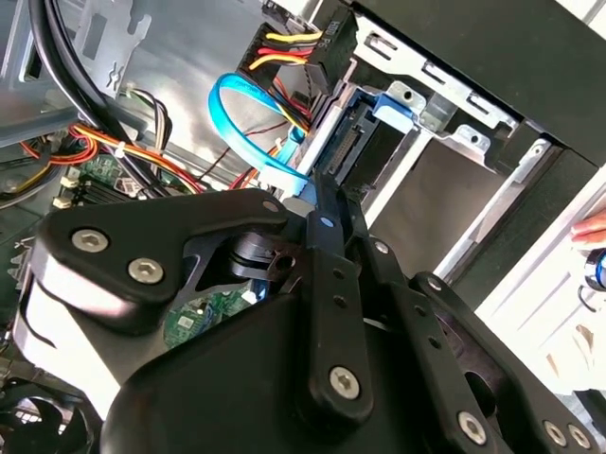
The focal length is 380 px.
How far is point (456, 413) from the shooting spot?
0.07 m

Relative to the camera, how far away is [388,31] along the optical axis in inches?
5.25

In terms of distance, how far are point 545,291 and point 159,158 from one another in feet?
1.29

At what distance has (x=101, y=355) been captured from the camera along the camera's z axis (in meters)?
0.06

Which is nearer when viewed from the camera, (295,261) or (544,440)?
(544,440)

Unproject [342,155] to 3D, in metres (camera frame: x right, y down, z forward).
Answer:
(0.018, -0.031, 0.169)

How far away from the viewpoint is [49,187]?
319mm

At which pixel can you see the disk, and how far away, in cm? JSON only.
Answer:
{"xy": [390, 102], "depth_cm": 15.3}

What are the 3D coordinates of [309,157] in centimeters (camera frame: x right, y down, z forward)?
(0.3, -3.1, 17.4)

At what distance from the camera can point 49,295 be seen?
0.228 ft

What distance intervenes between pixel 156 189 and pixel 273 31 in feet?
0.47

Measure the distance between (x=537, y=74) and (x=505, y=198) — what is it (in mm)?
51

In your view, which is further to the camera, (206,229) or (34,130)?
(34,130)

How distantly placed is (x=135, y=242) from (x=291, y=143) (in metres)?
0.16

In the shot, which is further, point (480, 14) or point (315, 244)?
point (480, 14)

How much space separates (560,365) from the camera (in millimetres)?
646

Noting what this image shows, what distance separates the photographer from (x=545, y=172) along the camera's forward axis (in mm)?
153

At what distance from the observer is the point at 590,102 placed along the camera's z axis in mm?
141
